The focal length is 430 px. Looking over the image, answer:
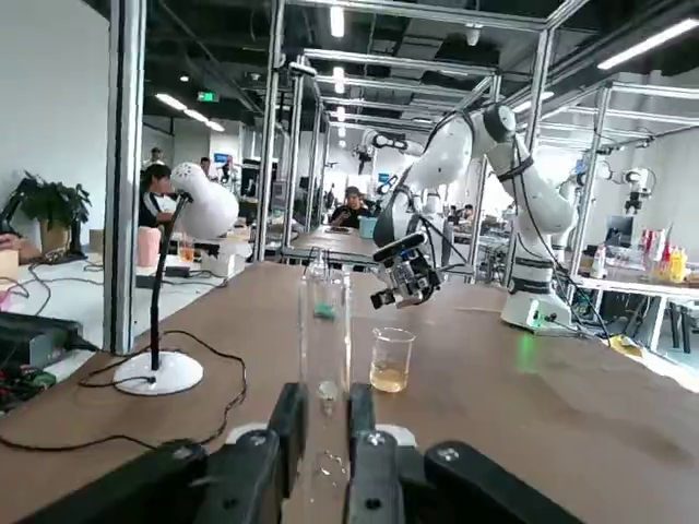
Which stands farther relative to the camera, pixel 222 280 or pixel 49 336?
pixel 222 280

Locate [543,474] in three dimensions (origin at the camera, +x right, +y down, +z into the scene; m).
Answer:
(0.252, 0.271, 0.551)

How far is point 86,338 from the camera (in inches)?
34.34

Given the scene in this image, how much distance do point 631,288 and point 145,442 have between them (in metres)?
2.920

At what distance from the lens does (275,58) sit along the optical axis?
1888 millimetres

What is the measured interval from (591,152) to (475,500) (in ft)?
10.239

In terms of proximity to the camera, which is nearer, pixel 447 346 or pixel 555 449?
pixel 555 449

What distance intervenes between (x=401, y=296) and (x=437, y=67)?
203.8 centimetres

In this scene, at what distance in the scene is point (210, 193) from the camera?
71.2 cm

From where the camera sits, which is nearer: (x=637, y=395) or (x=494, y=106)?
(x=637, y=395)

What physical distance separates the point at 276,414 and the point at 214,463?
0.023 meters

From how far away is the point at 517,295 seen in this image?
1290 millimetres

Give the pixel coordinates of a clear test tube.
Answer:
(323,323)

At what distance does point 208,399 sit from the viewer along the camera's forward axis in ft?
2.150

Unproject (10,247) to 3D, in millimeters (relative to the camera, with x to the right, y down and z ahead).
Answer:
(-1031, -63, 1269)

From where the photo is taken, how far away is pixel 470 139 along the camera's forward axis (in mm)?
1064

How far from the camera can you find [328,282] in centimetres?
14.0

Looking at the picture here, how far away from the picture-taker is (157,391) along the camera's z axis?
65.3cm
